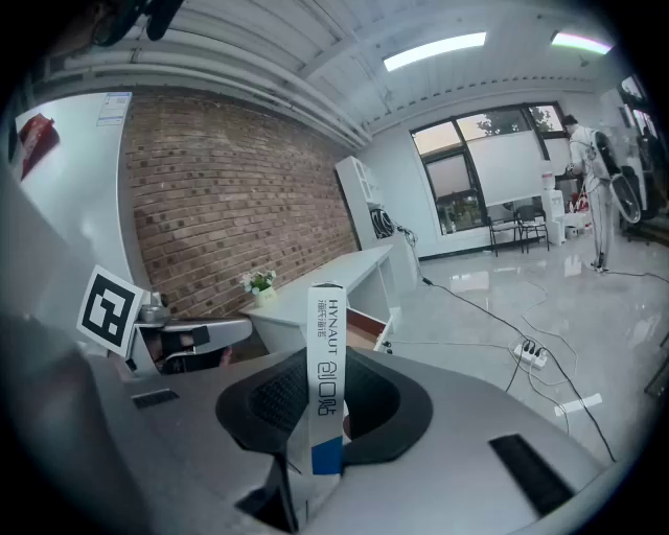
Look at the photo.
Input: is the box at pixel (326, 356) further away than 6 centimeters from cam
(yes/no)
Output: Yes.
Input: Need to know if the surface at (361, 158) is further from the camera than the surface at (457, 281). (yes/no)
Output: Yes.
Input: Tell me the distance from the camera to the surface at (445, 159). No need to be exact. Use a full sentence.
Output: The distance from the camera to the surface at (445, 159) is 223 centimeters.
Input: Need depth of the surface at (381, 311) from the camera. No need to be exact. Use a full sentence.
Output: In this image, the depth of the surface at (381, 311) is roughly 130 centimeters.
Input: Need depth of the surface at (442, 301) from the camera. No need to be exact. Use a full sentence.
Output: From the lens, the surface at (442, 301) is about 144 centimeters away.
